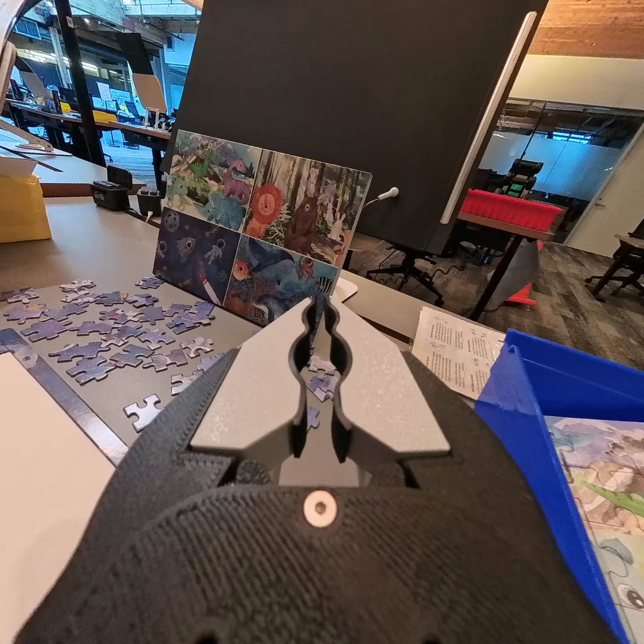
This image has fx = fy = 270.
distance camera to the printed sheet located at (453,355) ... 401 millimetres
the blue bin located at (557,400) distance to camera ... 286 millimetres
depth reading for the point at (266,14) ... 368 millimetres
